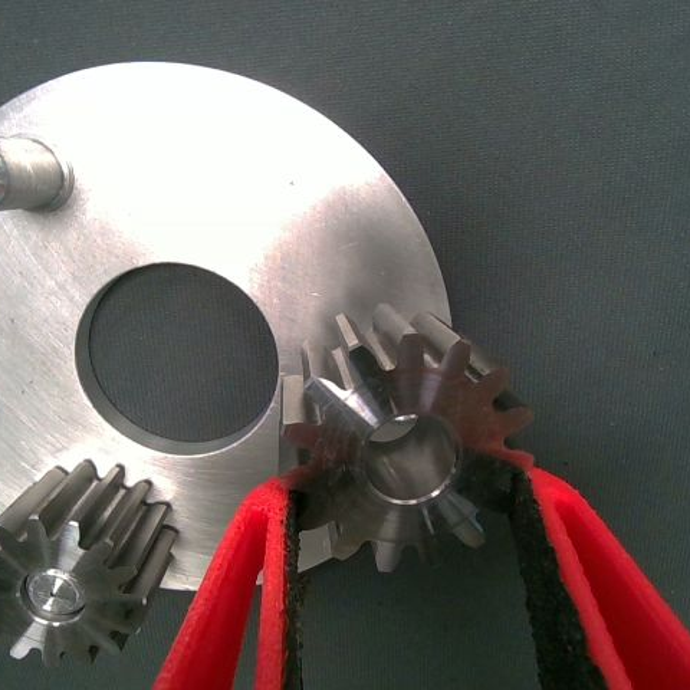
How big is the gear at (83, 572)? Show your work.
Real size ≈ 3.9 cm
Edge pixels: (5, 509), (142, 619)
Apparent size = sqrt((142 - 5)^2 + (619 - 509)^2) = 176 px
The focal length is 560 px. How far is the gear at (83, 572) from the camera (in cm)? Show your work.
Depth = focal length * real size / apparent size = 560 * 3.9 / 176 = 12.4 cm
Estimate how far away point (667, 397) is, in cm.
14.6
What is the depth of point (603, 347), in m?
0.14
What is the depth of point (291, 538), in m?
0.08
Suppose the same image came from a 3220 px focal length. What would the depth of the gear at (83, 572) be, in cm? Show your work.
Depth = focal length * real size / apparent size = 3220 * 3.9 / 176 = 71.4 cm
